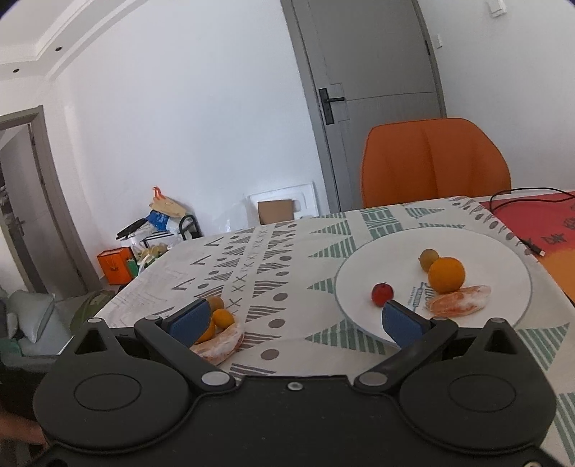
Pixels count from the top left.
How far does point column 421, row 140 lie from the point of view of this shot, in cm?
71.0
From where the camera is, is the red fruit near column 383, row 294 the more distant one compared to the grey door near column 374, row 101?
No
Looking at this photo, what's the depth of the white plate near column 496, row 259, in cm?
23.7
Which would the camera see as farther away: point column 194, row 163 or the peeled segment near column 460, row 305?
point column 194, row 163
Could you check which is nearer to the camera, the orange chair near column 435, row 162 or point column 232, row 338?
point column 232, row 338
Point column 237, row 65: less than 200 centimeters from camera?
Yes
